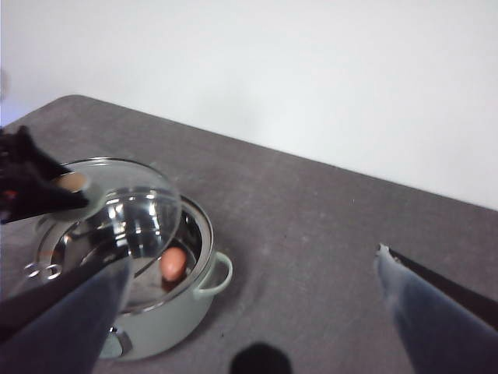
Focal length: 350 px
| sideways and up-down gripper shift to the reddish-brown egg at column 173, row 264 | Left 4.9 inches and down 9.1 inches |
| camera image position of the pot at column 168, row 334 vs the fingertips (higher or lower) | Lower |
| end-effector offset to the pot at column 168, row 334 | Left 4.5 inches, down 11.0 inches and forward 9.7 inches |
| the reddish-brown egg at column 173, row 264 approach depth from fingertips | 13.4 inches |
